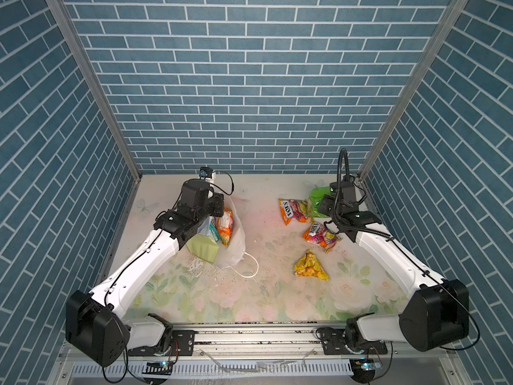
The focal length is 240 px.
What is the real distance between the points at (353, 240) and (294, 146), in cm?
65.6
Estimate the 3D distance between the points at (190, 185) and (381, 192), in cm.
96.6
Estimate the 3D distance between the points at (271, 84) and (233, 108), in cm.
18.0
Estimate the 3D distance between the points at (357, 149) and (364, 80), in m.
0.35
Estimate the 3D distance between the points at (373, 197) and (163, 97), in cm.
109.6
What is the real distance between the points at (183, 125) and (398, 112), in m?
0.92
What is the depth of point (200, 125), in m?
1.06
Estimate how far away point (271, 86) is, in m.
0.93
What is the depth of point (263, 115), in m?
1.02
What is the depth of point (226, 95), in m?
0.96
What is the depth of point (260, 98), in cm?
95.6
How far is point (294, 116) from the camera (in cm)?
102.9
